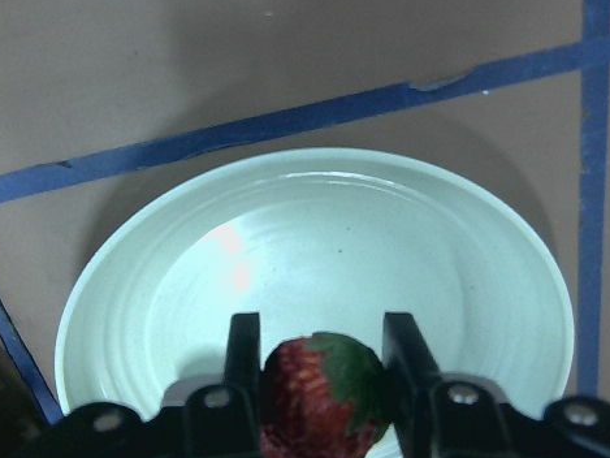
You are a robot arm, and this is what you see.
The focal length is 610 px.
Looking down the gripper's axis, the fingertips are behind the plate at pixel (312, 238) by 0.070 meters.
